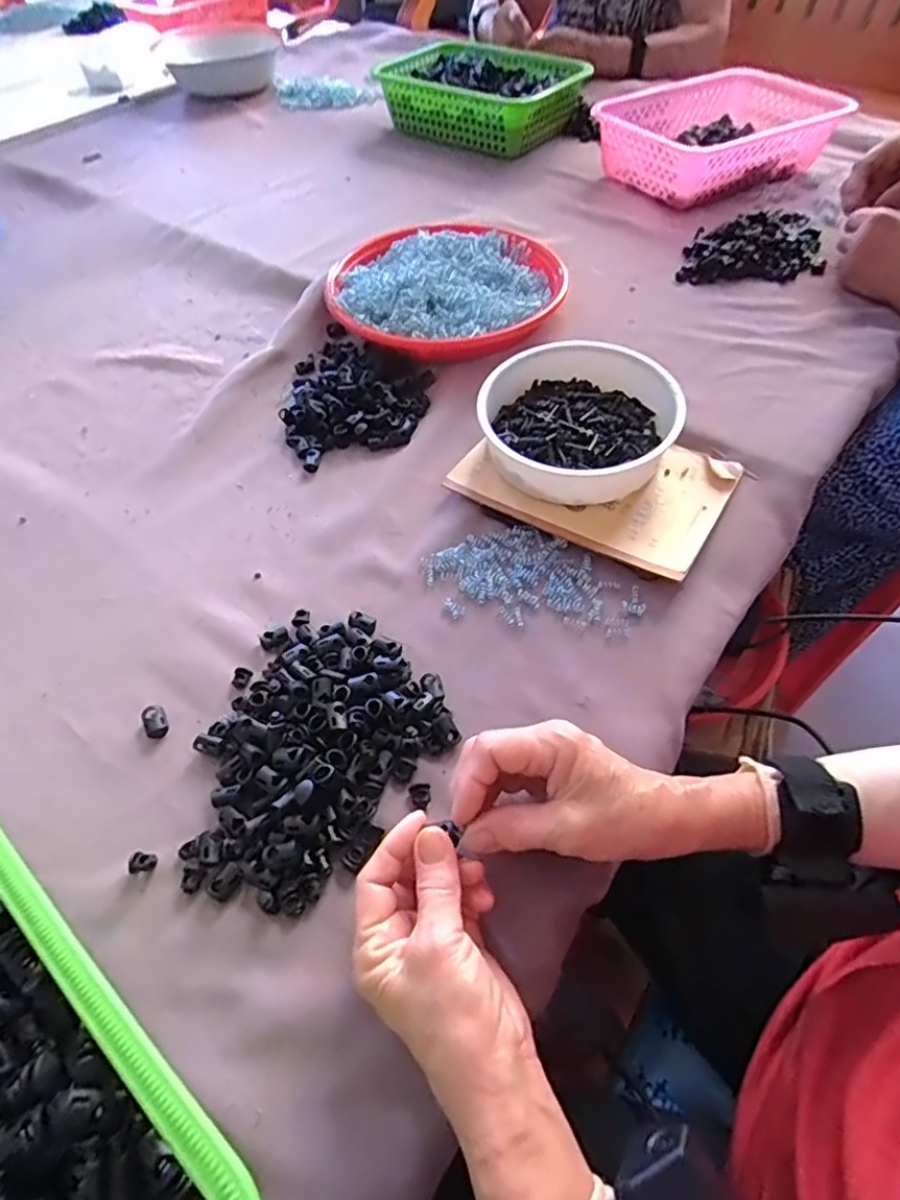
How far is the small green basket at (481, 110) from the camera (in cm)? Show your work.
Opposite edges: (373, 73), (577, 106)
True span: about 32.7 cm
Apparent span = sqrt((577 - 373)^2 + (106 - 73)^2) = 207 px
Focal length: about 610 px
Distance from the camera = focal length * true span / apparent span = 610 * 32.7 / 207 = 96.4 cm
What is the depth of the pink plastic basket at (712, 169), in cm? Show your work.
Opposite edges: (604, 175), (855, 100)
True span: about 35.7 cm
Apparent span = sqrt((855 - 604)^2 + (175 - 100)^2) = 262 px
Distance from the camera = focal length * true span / apparent span = 610 * 35.7 / 262 = 83.1 cm
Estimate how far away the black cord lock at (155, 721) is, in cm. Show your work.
Opposite edges: (155, 705), (155, 741)
True span: about 2.4 cm
Apparent span = 741 - 705 = 36 px
Distance from the camera = focal length * true span / apparent span = 610 * 2.4 / 36 = 40.7 cm
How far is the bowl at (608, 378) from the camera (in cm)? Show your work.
Opposite edges: (476, 415), (686, 415)
True span: about 18.0 cm
Apparent span = 686 - 476 = 210 px
Distance from the camera = focal length * true span / apparent span = 610 * 18.0 / 210 = 52.3 cm
